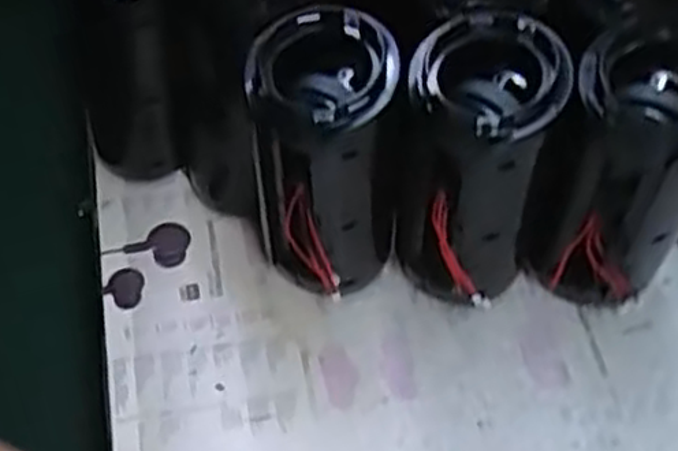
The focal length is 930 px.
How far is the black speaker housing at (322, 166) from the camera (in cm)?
42.8
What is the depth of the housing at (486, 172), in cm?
41.4
